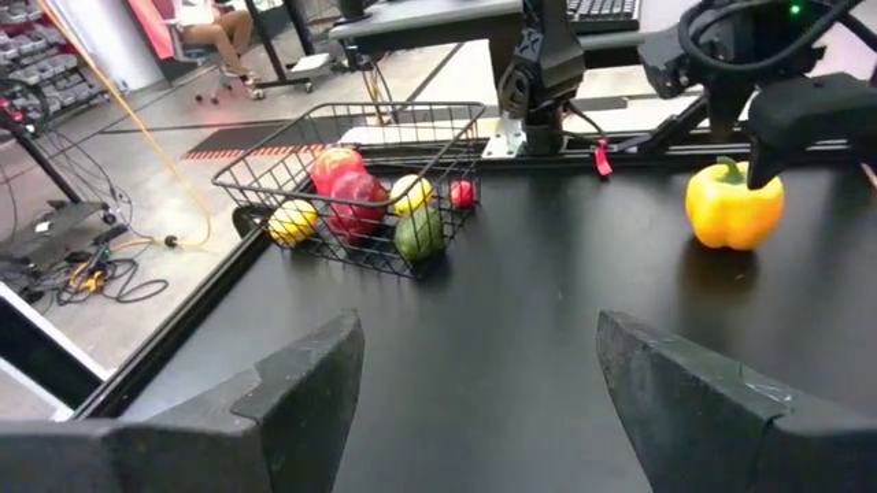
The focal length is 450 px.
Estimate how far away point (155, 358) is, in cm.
48.2
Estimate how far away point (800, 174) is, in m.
0.50
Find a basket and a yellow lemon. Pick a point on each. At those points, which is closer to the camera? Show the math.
Basket: pixel (413, 137), depth ~ 75.7 cm
Yellow lemon: pixel (293, 218), depth ~ 59.1 cm
Depths: 59.1 < 75.7
Closer: yellow lemon
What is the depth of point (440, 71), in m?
3.56
